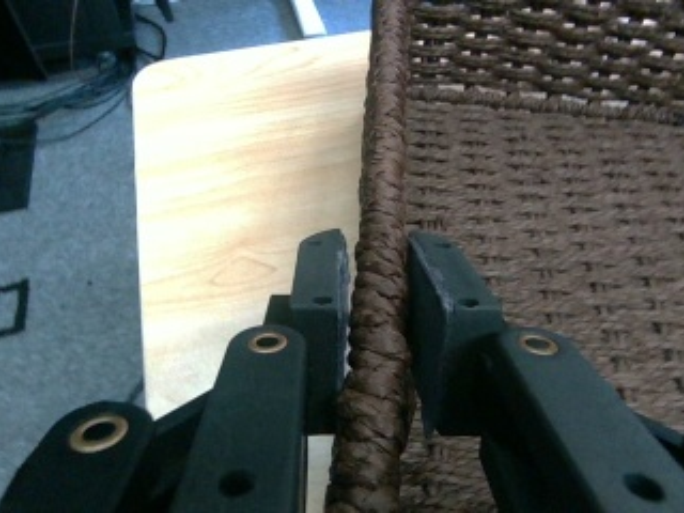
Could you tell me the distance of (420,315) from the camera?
8.7 cm

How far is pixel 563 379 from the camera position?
2.49 inches

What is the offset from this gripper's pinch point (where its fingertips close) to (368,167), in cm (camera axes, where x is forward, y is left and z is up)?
(1.0, 0.1, 3.0)

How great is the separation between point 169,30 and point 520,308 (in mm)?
1609

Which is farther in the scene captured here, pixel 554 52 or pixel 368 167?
pixel 554 52

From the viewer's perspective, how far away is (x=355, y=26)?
149.6 centimetres

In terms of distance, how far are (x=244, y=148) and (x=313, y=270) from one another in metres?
0.201

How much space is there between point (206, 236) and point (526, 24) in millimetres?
208

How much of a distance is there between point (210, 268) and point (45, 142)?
117.9 cm

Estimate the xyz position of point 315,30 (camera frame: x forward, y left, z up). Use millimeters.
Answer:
(1414, 83, 693)

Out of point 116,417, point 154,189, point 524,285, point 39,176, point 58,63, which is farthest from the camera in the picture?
point 58,63

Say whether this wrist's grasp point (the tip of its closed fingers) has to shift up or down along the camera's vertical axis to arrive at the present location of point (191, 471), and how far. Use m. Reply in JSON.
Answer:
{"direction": "down", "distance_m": 0.017}

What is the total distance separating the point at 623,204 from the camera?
0.238 metres

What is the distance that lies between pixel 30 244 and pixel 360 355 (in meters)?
1.103

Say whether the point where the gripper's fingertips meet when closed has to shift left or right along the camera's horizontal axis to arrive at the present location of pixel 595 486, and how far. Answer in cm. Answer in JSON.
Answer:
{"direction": "right", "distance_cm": 1.8}

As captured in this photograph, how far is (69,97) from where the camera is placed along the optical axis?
1.192 m

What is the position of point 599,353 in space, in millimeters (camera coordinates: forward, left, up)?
(188, -103, -39)

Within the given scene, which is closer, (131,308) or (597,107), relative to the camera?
(597,107)

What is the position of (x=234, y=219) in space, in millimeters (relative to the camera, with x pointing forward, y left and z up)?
(243, 57, 20)

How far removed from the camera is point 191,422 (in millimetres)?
66

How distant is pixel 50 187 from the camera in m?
1.055

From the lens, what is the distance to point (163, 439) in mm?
62

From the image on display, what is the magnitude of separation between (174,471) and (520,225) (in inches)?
7.97

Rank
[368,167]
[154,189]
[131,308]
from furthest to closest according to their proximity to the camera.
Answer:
[131,308], [154,189], [368,167]

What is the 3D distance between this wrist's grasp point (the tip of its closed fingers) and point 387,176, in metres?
0.027

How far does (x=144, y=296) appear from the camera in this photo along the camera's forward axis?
214 millimetres

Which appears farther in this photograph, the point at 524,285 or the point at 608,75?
the point at 608,75
